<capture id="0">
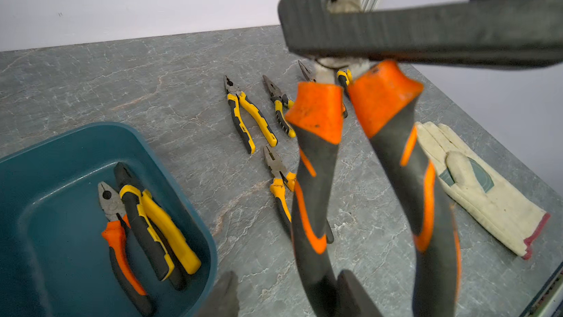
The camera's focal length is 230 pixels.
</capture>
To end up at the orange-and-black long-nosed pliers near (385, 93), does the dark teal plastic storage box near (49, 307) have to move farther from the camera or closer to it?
Closer.
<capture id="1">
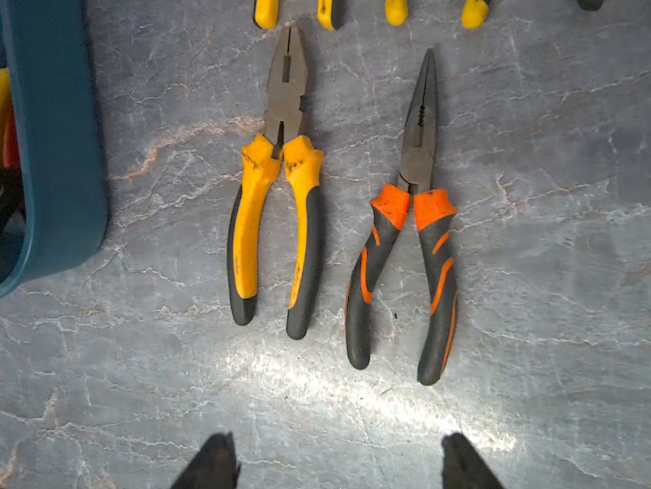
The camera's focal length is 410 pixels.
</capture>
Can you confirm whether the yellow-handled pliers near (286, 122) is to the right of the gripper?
Nope.
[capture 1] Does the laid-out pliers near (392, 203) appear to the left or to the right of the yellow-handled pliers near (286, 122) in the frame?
Right.
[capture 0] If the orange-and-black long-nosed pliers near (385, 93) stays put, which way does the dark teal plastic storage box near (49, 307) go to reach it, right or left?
Right.
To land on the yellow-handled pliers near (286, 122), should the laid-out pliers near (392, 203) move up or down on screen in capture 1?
Up.
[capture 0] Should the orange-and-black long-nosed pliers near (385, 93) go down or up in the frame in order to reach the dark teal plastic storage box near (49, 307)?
Down.
